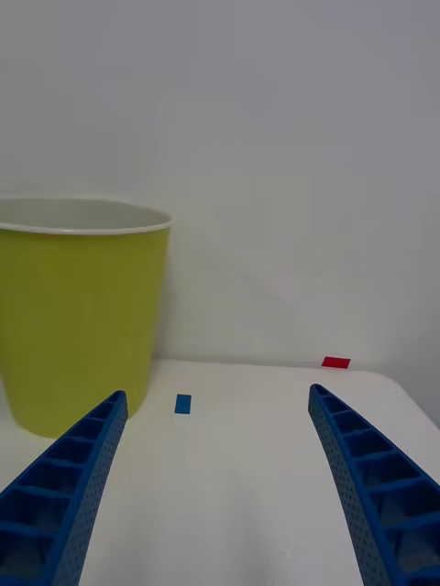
Input: At what distance from the camera does pixel (138, 378) appear? (in cm) Answer in JSON.
Output: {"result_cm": 40.9}
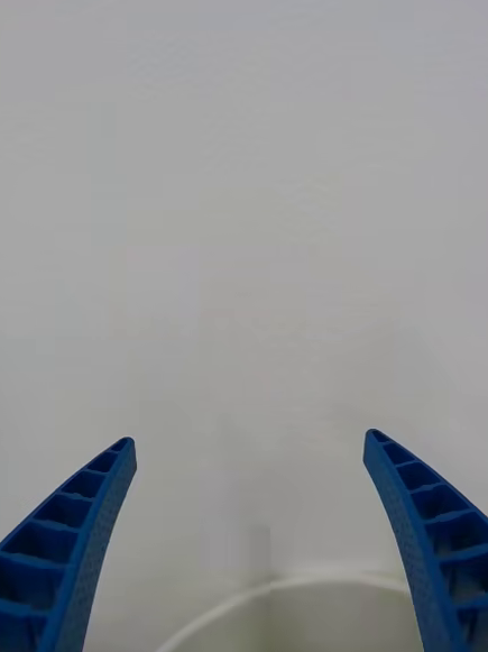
Input: At what distance from the camera does pixel (8, 393) appear? (in cm) Answer in JSON.
Output: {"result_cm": 23.9}
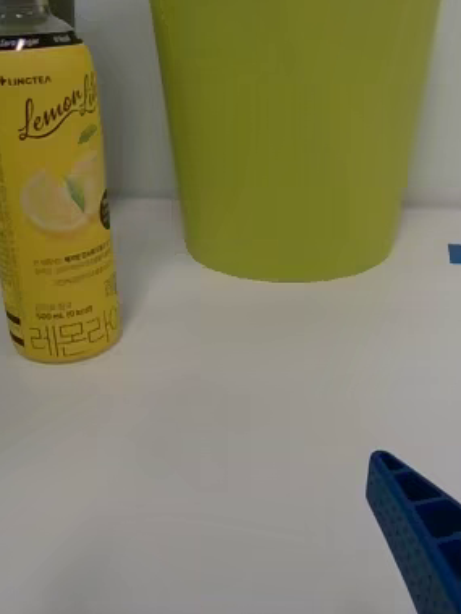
Input: At what distance from the camera does pixel (42, 435) appear? (in cm) Answer in JSON.
Output: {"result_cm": 28.8}
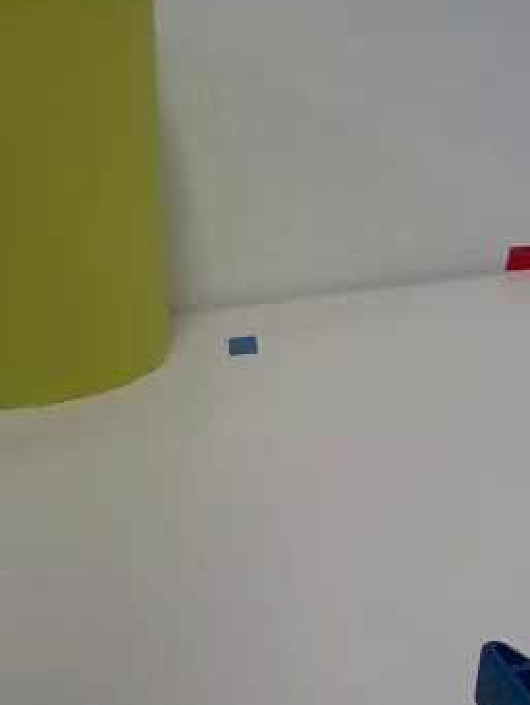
Input: At what distance from the camera does pixel (281, 236) appear? (in cm) Answer in JSON.
Output: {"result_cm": 64.6}
